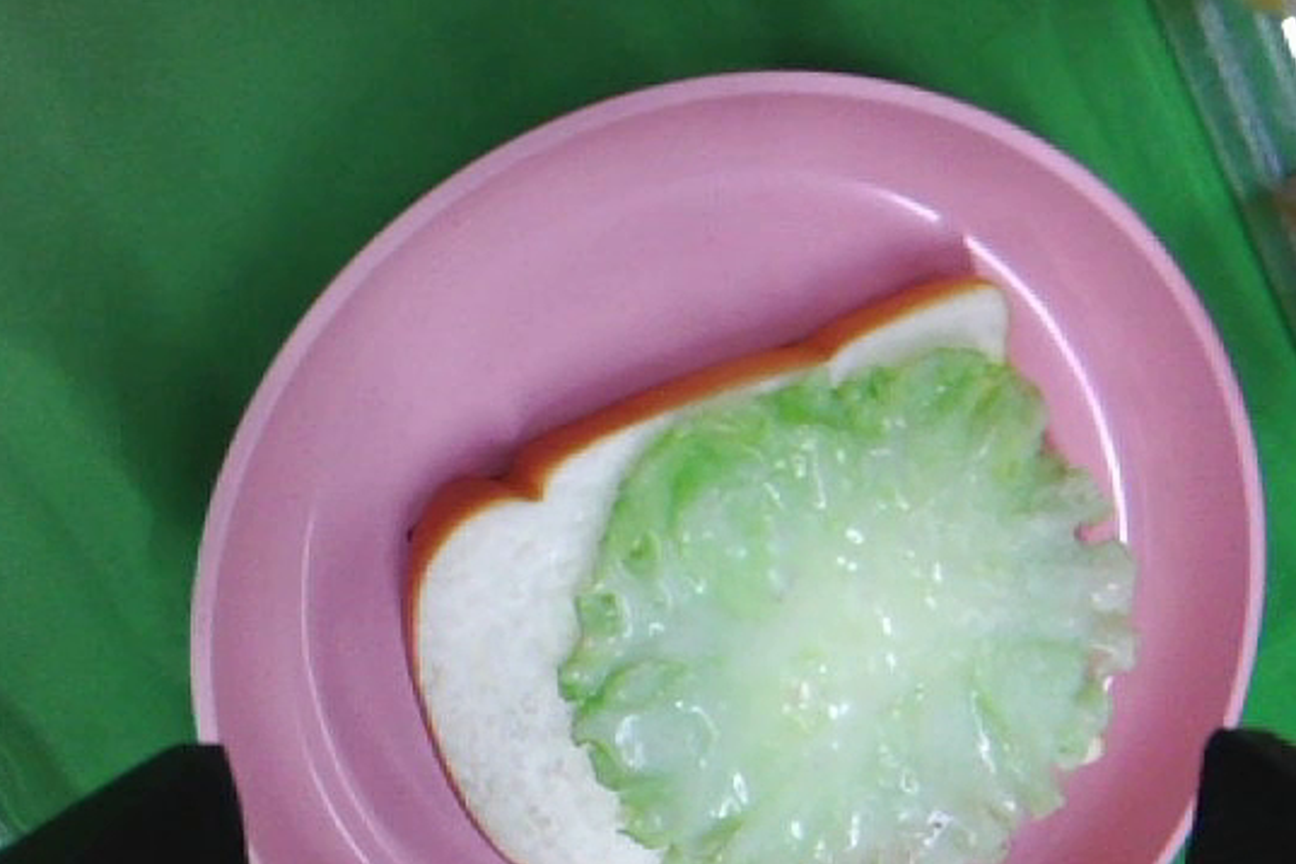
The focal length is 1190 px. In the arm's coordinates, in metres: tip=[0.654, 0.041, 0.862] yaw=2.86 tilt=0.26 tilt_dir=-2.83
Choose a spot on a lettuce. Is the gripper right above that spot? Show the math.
Lettuce: pixel (853, 633)
Going straight down, the gripper lands at: (582, 554)
Gap right in the image ≈ 0.053 m
Gap up in the image ≈ -0.018 m
Image right, in the arm's axes = (cos(yaw), sin(yaw)) = (cos(2.86), sin(2.86)) = (-0.961, 0.278)
Image up, in the arm's axes = (-sin(yaw), cos(yaw)) = (-0.278, -0.961)
Move = gap right × image right + gap up × image up = 0.053 × (-0.961, 0.278) + (-0.018) × (-0.278, -0.961) = (-0.046, 0.032) m
New position = tip + move = (0.654, 0.041) + (-0.046, 0.032) = (0.608, 0.073) m
Distance to move = √((-0.046)² + 0.032²) = 0.056 m
Lined up (within 0.02 m)? 0.056 ≥ 0.02, so no
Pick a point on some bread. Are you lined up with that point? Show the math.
Bread: pixel (493, 681)
Going straight down, the gripper lands at: (582, 554)
Gap right in the image ≈ -0.017 m
Gap up in the image ≈ -0.025 m
Image right, in the arm's axes = (cos(yaw), sin(yaw)) = (cos(2.86), sin(2.86)) = (-0.961, 0.278)
Image up, in the arm's axes = (-sin(yaw), cos(yaw)) = (-0.278, -0.961)
Move = gap right × image right + gap up × image up = -0.017 × (-0.961, 0.278) + (-0.025) × (-0.278, -0.961) = (0.023, 0.019) m
New position = tip + move = (0.654, 0.041) + (0.023, 0.019) = (0.677, 0.060) m
Distance to move = √(0.023² + 0.019²) = 0.030 m
Lined up (within 0.02 m)? 0.030 ≥ 0.02, so no
